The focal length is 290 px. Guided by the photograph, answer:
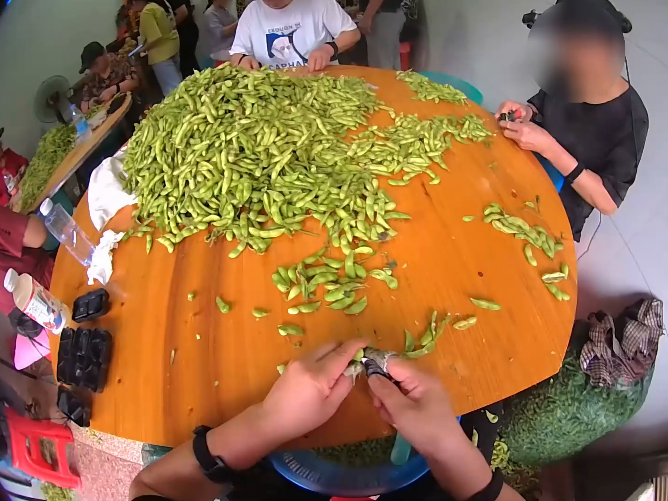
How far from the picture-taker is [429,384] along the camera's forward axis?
24.5cm

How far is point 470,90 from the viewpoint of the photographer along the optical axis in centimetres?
143.9

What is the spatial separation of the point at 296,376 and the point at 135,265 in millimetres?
404

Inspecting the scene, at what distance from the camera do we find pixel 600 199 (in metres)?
0.490

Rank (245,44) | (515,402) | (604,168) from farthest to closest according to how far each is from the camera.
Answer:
1. (245,44)
2. (515,402)
3. (604,168)

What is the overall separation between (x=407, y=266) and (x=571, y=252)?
0.337 m

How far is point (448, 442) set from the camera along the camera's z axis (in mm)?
207

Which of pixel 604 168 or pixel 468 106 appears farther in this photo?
pixel 468 106

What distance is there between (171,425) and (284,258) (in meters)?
0.309

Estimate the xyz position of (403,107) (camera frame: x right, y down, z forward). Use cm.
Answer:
(18.0, -39.1, 69.1)

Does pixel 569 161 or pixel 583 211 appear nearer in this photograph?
pixel 569 161

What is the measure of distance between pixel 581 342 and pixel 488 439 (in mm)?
497

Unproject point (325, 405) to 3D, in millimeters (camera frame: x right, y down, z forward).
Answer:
(-12, 155, 257)

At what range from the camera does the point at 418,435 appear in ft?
0.704

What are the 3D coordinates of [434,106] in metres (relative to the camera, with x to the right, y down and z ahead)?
(0.275, -0.411, 0.700)

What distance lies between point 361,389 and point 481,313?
19.9 centimetres

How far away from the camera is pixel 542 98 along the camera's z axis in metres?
0.664

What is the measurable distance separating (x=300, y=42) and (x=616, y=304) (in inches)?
66.27

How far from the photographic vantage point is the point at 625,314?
56.6 cm

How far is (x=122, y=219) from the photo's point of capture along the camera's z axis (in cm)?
51.4

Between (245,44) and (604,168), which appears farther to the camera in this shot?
(245,44)

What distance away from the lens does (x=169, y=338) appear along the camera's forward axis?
14.55 inches

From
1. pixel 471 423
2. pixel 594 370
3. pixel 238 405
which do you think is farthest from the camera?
pixel 594 370
